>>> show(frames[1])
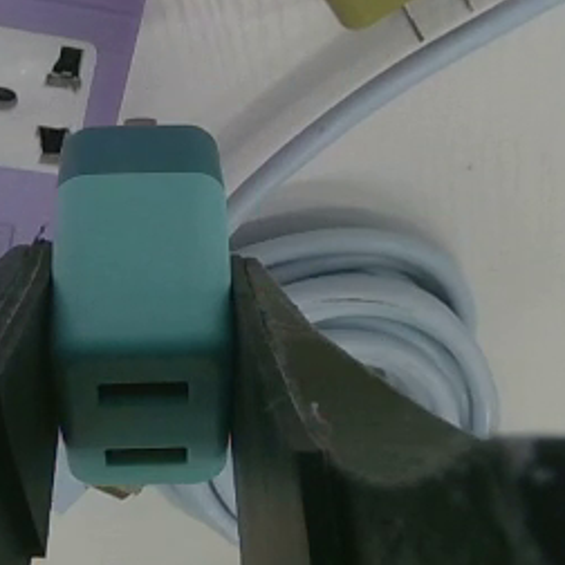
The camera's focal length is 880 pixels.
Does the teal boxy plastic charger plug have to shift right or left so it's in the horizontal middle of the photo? right
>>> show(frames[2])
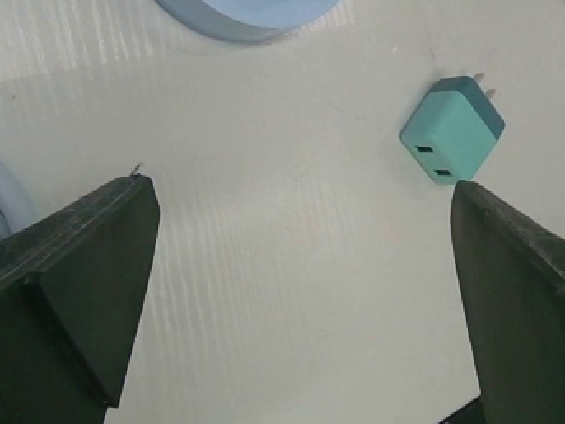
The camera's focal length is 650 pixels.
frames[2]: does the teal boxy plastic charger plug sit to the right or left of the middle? right
